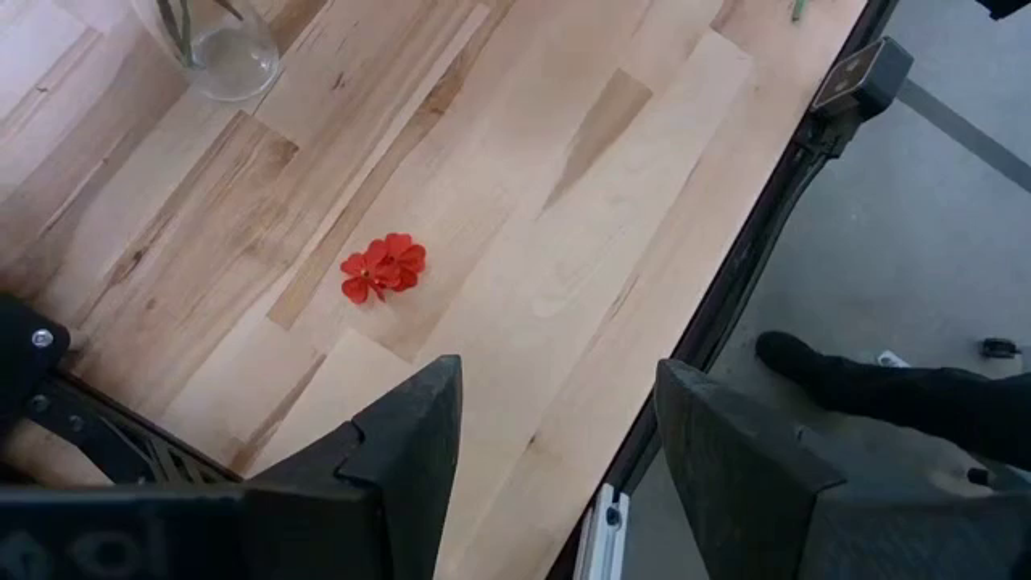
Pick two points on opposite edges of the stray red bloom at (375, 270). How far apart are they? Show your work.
Actual size ≈ 5.2 cm
Endpoints: (343, 284), (424, 251)
Size in pixels = √((424 - 343)² + (284 - 251)²) = 87 px
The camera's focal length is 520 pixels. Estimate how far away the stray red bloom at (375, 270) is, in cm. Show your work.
Distance = focal length · actual size / size in pixels = 520 · 5.2 / 87 = 31.1 cm
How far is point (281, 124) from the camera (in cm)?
32.4
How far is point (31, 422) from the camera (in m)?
0.284
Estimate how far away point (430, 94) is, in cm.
34.1
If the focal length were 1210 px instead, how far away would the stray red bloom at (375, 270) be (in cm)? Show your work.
Distance = focal length · actual size / size in pixels = 1210 · 5.2 / 87 = 72.3 cm
